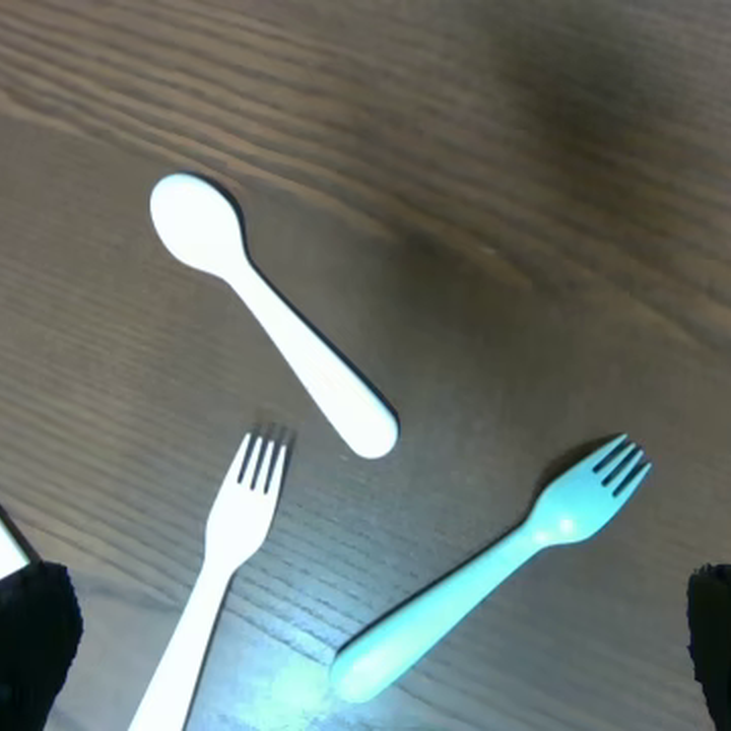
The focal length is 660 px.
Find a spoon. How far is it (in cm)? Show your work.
Location: (195, 216)
Edges: (159, 181), (395, 439)
Span in the image = sqrt((395 - 159)^2 + (439 - 181)^2) = 350 px
Real span ≈ 15.8 cm
Distance from the camera = focal length * real span / span in the image = 660 * 15.8 / 350 = 29.8 cm
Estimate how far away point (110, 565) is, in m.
0.284
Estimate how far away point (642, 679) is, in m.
0.265
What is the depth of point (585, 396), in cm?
28.0
